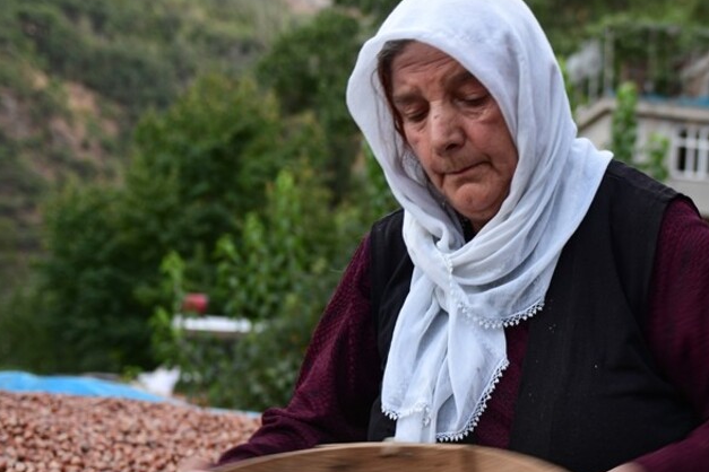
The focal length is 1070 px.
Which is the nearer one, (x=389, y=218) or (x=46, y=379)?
(x=389, y=218)

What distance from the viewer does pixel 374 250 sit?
2309mm

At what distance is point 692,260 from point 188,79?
3284 centimetres

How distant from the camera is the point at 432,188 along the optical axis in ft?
7.19

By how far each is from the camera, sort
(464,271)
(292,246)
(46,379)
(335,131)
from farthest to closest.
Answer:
(335,131) → (292,246) → (46,379) → (464,271)

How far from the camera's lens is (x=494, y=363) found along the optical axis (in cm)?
200

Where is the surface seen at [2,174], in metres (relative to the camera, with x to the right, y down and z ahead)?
(-7.45, -1.26, 24.06)

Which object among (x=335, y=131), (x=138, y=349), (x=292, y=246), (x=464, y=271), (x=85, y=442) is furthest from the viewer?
(x=335, y=131)

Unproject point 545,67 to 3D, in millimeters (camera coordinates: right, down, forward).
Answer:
(358, -315, 2019)

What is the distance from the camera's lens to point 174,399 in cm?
675

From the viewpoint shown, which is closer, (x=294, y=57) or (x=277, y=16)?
(x=294, y=57)

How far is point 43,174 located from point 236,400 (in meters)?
19.3

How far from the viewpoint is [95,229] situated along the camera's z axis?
68.3ft

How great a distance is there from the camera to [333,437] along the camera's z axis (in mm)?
2204

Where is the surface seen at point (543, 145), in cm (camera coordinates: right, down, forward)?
(35, -17, 201)

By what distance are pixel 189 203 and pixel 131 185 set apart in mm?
1306

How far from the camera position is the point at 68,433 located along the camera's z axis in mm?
4341

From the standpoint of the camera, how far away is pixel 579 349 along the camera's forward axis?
1.91 m

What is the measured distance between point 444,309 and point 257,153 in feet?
62.0

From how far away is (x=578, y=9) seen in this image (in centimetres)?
3121

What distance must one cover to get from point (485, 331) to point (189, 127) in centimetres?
1972

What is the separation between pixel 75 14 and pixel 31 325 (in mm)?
13696
